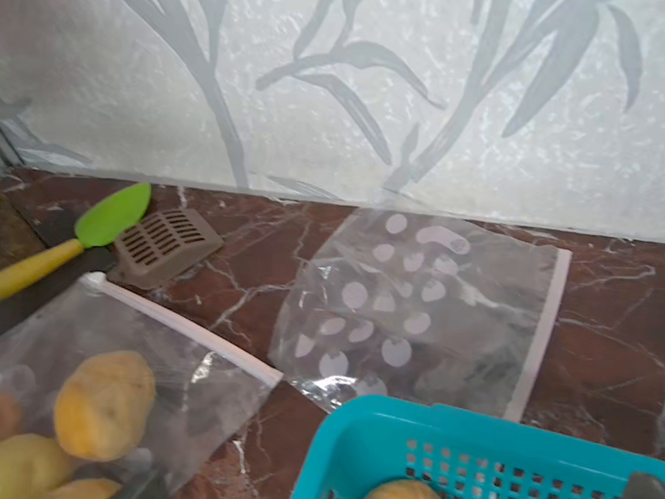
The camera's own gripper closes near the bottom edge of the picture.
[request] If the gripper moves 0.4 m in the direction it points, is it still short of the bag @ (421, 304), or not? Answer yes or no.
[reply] No
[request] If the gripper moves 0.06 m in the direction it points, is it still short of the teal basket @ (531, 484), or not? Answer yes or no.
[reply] Yes
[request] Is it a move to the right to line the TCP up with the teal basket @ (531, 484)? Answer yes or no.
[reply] Yes
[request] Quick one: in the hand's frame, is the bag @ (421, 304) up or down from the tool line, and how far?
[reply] For the arm to point straight at the bag @ (421, 304), its up/down shift in the end effector's frame is 6.7 in down.
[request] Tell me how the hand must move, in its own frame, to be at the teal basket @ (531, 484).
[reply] The gripper should go 3.2 in right, 6.1 in down and 4.6 in forward.
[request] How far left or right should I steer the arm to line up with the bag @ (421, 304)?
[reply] Maybe 1.1 in right.
